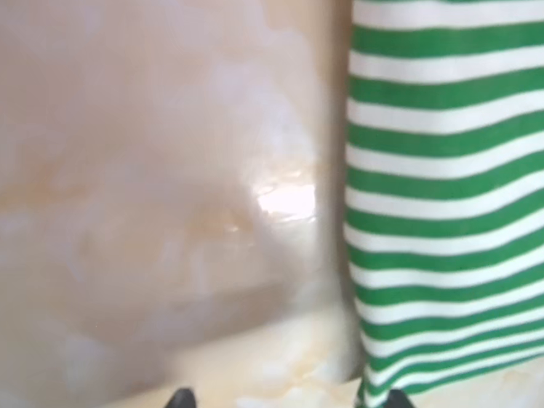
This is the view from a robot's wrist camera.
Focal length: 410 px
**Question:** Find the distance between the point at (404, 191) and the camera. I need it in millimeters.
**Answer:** 97

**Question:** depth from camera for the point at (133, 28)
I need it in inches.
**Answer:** 2.9

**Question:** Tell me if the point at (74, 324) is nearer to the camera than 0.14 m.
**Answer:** Yep.

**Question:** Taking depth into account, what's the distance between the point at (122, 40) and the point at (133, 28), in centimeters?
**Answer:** 0.3

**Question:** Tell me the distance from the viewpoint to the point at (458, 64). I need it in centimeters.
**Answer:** 8.3

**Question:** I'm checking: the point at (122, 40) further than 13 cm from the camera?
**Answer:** Nope.

